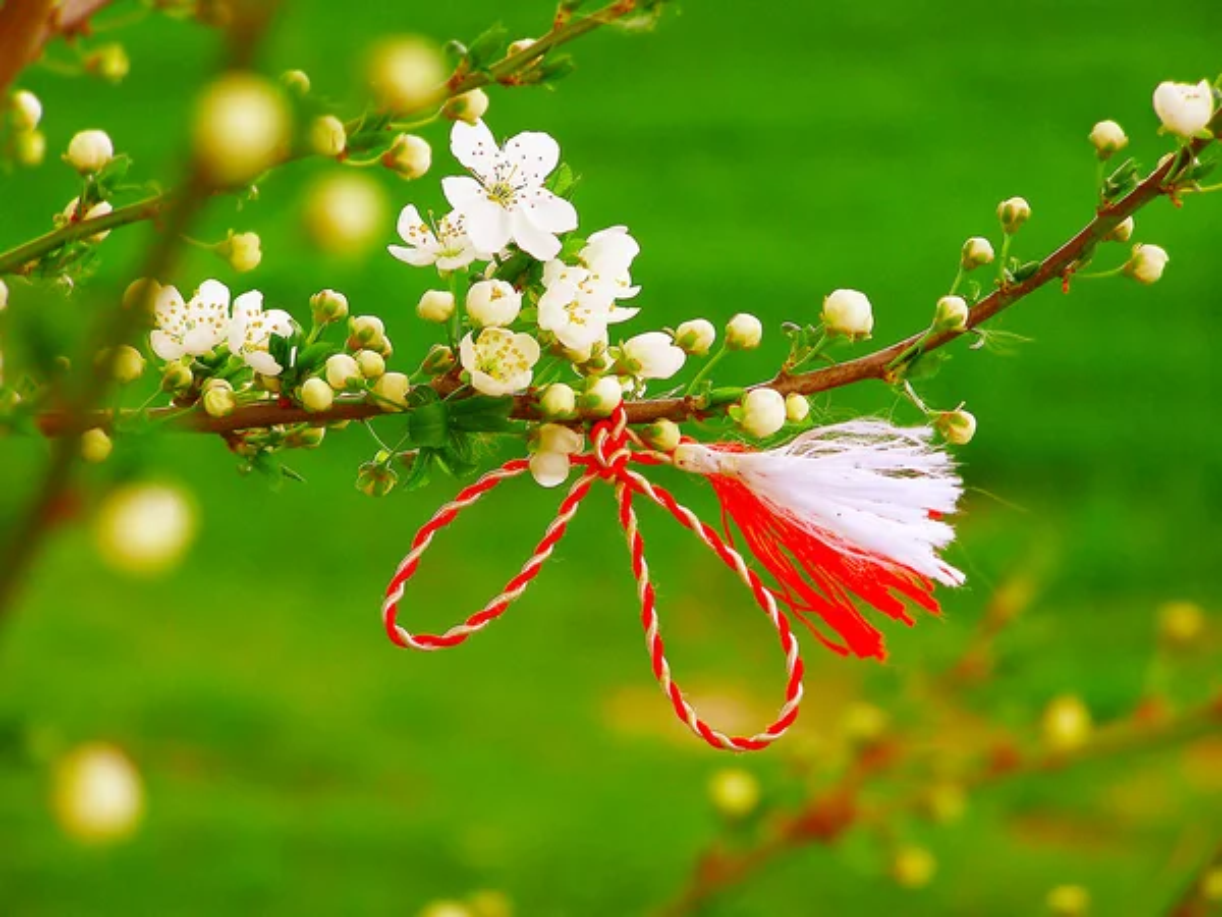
Operator: I'd like to know the distance between the tassel seen at (842, 520) and the knot on string seen at (624, 483).
Robot: 3.2 centimeters
Operator: Next: overall length of the tassel.
Robot: 4.6 centimeters
Operator: What's your best estimate of how long the white blossom seen at (508, 190) is?
Robot: 2.4 centimeters
